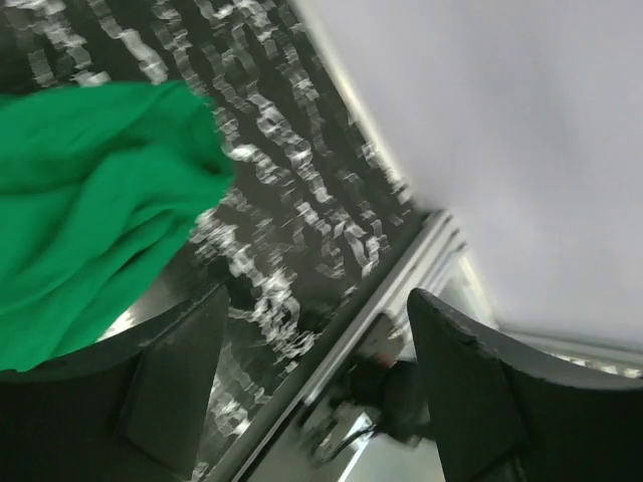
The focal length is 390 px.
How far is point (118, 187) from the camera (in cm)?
31.0
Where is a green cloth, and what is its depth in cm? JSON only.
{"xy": [113, 168], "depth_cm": 30.8}
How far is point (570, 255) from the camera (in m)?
0.563
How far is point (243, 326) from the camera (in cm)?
42.3
